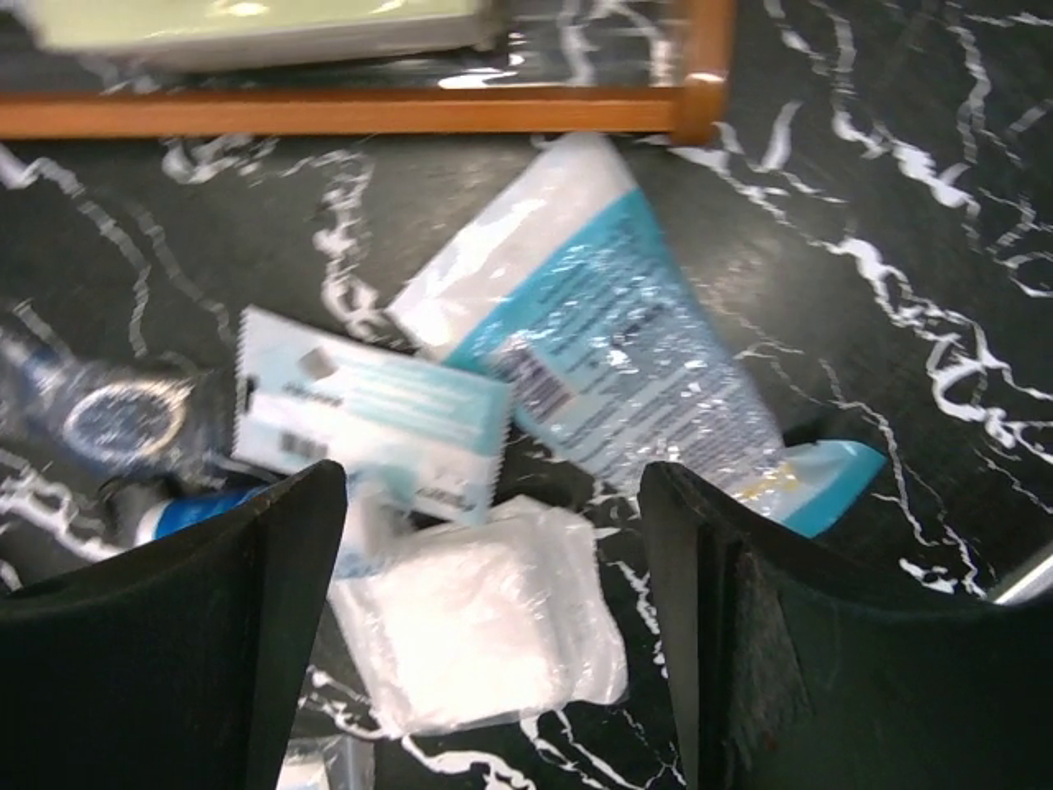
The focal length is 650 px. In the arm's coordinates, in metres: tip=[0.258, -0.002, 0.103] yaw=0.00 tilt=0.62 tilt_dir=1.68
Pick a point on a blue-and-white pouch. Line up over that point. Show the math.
Blue-and-white pouch: at (609, 346)
Spot straight below the gripper: (516, 390)
Error right in the picture ~ 0.032 m
Error up in the picture ~ 0.017 m
Picture right, in the arm's axes = (cos(yaw), sin(yaw)) = (cos(0.00), sin(0.00)) = (1.000, 0.000)
Picture up, in the arm's axes = (-sin(yaw), cos(yaw)) = (0.000, 1.000)
Move = error right * picture right + error up * picture up = 0.032 * (1.000, 0.000) + 0.017 * (0.000, 1.000) = (0.032, 0.017) m
New position = tip + move = (0.258, -0.002) + (0.032, 0.017) = (0.290, 0.015) m
Length of the move = sqrt(0.032**2 + 0.017**2) = 0.036 m
Lined up before the move (within 0.02 m)? 0.036 >= 0.02, so no
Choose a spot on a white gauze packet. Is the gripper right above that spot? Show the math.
White gauze packet: at (477, 636)
Spot straight below the gripper: (516, 390)
Error right in the picture ~ -0.015 m
Error up in the picture ~ -0.102 m
Picture right, in the arm's axes = (cos(yaw), sin(yaw)) = (cos(0.00), sin(0.00)) = (1.000, 0.000)
Picture up, in the arm's axes = (-sin(yaw), cos(yaw)) = (0.000, 1.000)
Move = error right * picture right + error up * picture up = -0.015 * (1.000, 0.000) + (-0.102) * (0.000, 1.000) = (-0.015, -0.102) m
New position = tip + move = (0.258, -0.002) + (-0.015, -0.102) = (0.243, -0.104) m
Length of the move = sqrt((-0.015)**2 + (-0.102)**2) = 0.103 m
Lined up (within 0.02 m)? 0.103 >= 0.02, so no
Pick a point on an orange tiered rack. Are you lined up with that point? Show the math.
Orange tiered rack: at (412, 106)
Spot straight below the gripper: (516, 390)
Error right in the picture ~ -0.029 m
Error up in the picture ~ 0.089 m
Picture right, in the arm's axes = (cos(yaw), sin(yaw)) = (cos(0.00), sin(0.00)) = (1.000, 0.000)
Picture up, in the arm's axes = (-sin(yaw), cos(yaw)) = (0.000, 1.000)
Move = error right * picture right + error up * picture up = -0.029 * (1.000, 0.000) + 0.089 * (0.000, 1.000) = (-0.029, 0.089) m
New position = tip + move = (0.258, -0.002) + (-0.029, 0.089) = (0.229, 0.087) m
Length of the move = sqrt((-0.029)**2 + 0.089**2) = 0.094 m
Lined up (within 0.02 m)? 0.094 >= 0.02, so no
